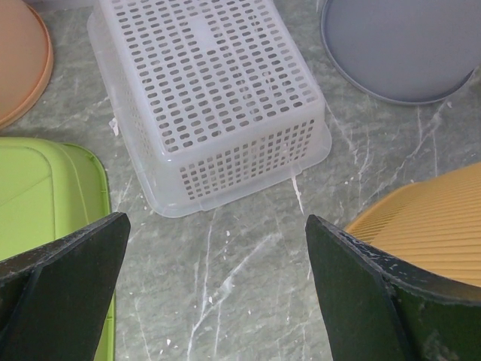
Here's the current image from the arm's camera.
Operator: What's the distance between the gripper's fingertips and the white basket seen at <215, 94>?
Robot: The white basket seen at <215, 94> lies roughly 23.2cm from the fingertips.
Operator: i need the depth for the container seen at <10, 192>
Robot: Seen from the camera, the container seen at <10, 192> lies at a depth of 33.6cm.
Operator: What's the approach distance from the fingertips to the gray bucket seen at <408, 47>?
Robot: Ignoring sideways offset, the gray bucket seen at <408, 47> is ahead of the fingertips along the gripper's pointing direction by 29.8cm.
Operator: Is the tool tip left of the container seen at <10, 192>?
Robot: No.
Operator: The gray bucket seen at <408, 47> sideways from the fingers: how far?
Robot: Taken left-right from the claw, the gray bucket seen at <408, 47> is located 22.2cm to the right.
